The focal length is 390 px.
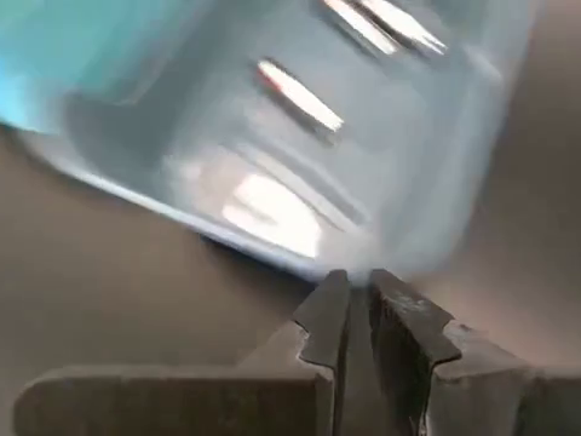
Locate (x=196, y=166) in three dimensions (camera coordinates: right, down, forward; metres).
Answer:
(-0.051, -0.028, 0.219)

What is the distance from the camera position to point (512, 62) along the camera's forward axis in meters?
0.216

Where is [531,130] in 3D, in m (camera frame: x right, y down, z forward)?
(0.128, -0.047, 0.199)

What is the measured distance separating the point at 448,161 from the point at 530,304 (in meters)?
0.079

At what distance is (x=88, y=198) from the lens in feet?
0.750

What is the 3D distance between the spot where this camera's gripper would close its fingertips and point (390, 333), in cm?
2.6

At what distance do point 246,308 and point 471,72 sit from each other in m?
0.178

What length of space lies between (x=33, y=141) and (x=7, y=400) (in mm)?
147

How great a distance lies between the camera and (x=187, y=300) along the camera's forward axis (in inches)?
7.74

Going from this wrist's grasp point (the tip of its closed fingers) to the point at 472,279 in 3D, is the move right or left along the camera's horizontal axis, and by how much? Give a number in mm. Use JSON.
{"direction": "right", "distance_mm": 66}

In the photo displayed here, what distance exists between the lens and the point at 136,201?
21.8 centimetres

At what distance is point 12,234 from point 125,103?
0.319 feet

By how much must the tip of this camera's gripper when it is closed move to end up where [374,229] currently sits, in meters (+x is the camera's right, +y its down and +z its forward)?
(0.023, -0.013, 0.083)

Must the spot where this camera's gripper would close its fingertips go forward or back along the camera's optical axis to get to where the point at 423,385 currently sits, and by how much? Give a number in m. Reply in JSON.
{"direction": "back", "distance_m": 0.043}

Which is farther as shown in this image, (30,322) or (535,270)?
(30,322)

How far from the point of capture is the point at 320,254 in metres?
0.191

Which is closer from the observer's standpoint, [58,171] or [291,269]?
[291,269]

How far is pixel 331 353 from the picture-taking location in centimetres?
6.4

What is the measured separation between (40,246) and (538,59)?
0.296 m

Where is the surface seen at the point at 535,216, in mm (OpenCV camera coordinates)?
(119, -1, 182)

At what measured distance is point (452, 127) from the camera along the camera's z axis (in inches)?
8.09

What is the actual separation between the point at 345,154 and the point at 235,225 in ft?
0.226

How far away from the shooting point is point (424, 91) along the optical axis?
0.215 meters

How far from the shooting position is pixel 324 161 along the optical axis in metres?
0.209

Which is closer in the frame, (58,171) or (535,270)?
(535,270)
